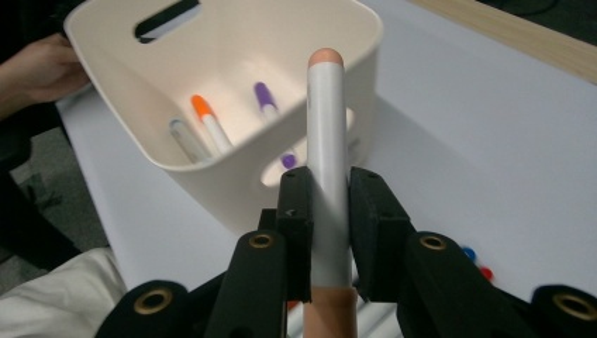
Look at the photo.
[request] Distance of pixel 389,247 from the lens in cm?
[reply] 7.5 centimetres
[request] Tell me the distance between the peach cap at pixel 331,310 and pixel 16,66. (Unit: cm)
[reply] 47.3 centimetres
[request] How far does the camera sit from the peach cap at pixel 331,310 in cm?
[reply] 8.9 centimetres
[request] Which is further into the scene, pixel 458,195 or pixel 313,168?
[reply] pixel 458,195
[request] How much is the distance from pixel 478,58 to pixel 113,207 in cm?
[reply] 45.4 centimetres
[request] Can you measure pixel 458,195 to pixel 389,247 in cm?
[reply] 23.8 centimetres
